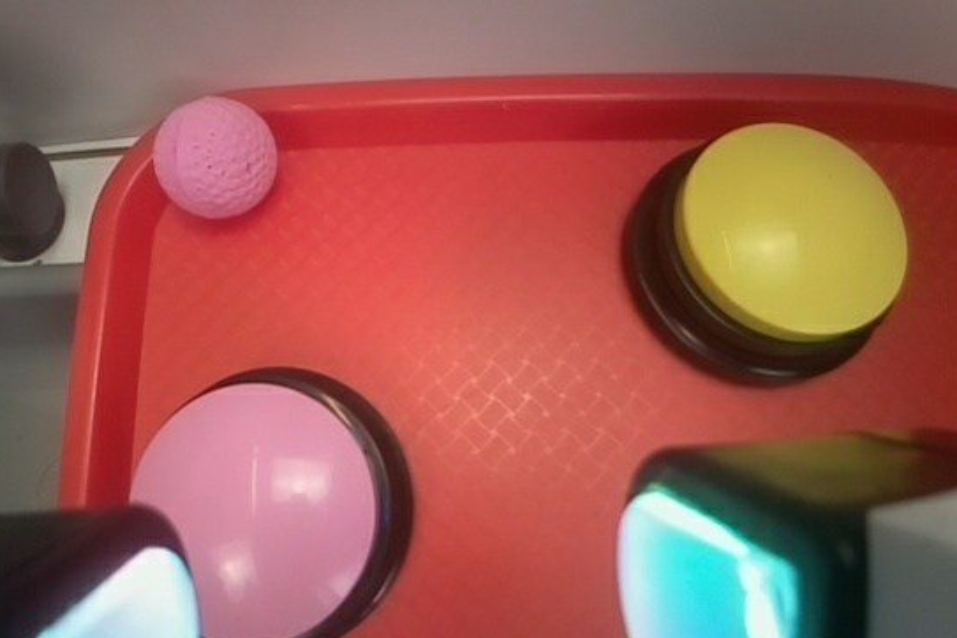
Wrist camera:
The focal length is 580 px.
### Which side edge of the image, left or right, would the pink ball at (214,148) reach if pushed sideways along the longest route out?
Right.

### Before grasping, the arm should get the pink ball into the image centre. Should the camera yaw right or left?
Left.

